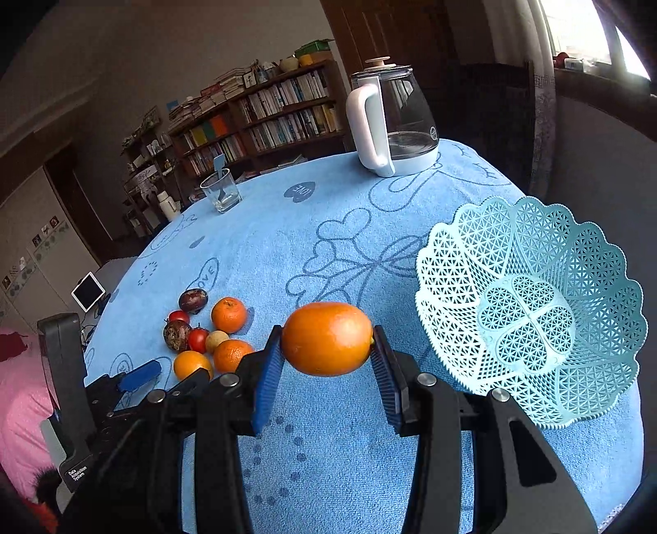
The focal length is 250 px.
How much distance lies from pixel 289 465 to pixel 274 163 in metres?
2.061

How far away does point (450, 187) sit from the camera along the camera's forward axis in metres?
0.321

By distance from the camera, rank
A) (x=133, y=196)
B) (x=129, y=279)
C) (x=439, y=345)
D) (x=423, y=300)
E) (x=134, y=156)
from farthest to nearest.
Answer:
(x=134, y=156) → (x=133, y=196) → (x=129, y=279) → (x=423, y=300) → (x=439, y=345)

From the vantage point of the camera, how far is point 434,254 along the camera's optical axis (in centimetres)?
19.4

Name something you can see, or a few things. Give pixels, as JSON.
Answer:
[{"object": "lace basket", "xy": [530, 312]}]

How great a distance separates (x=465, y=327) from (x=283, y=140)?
6.256ft

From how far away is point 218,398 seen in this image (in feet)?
0.212

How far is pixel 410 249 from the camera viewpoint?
0.265m

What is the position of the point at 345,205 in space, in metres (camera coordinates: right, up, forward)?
(0.029, 0.093, 0.361)

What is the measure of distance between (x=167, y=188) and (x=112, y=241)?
9.741 ft

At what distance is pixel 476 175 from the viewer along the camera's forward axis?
0.329m

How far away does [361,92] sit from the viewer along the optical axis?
0.940ft

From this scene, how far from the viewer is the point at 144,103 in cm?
177.5

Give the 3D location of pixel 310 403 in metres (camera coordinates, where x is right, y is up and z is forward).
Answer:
(-0.012, -0.106, 0.179)

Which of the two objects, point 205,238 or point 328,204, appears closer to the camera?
point 328,204

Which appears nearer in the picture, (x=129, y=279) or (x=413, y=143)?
(x=413, y=143)

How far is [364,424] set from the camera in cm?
15.5

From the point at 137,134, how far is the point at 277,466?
3242 millimetres
